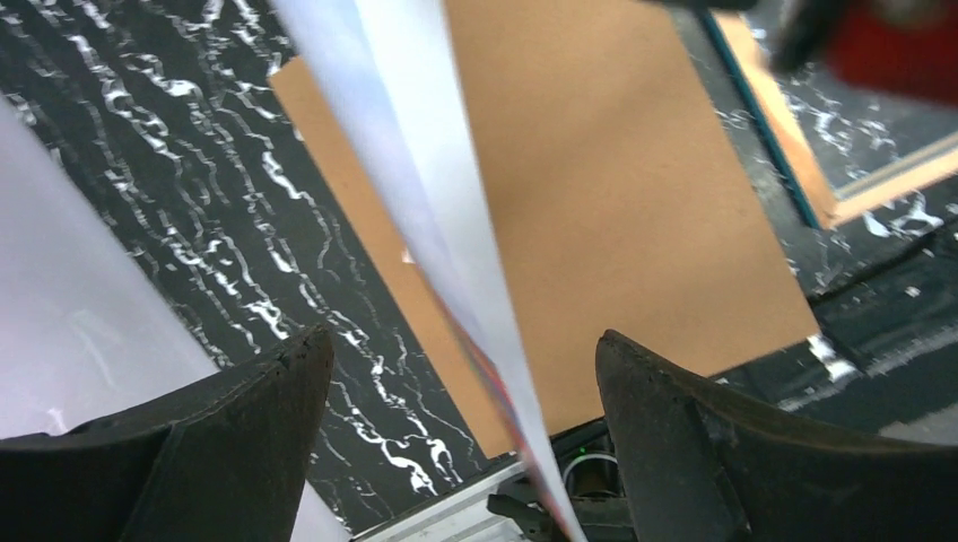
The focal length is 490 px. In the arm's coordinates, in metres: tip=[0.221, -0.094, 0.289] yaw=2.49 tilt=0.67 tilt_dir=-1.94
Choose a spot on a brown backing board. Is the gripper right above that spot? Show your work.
Brown backing board: at (639, 247)
Spot straight below the gripper: (536, 222)
Gap right in the picture ≈ 0.084 m
Gap up in the picture ≈ -0.018 m
Picture right, in the arm's axes = (cos(yaw), sin(yaw)) = (cos(2.49), sin(2.49)) = (-0.795, 0.606)
Picture up, in the arm's axes = (-sin(yaw), cos(yaw)) = (-0.606, -0.795)
Move = gap right · picture right + gap up · picture up = 0.084 · (-0.795, 0.606) + (-0.018) · (-0.606, -0.795) = (-0.056, 0.065) m
New position = tip + move = (0.221, -0.094) + (-0.056, 0.065) = (0.165, -0.029) m
Length of the move = √((-0.056)² + 0.065²) = 0.086 m
Lined up (within 0.02 m)? 0.086 ≥ 0.02, so no
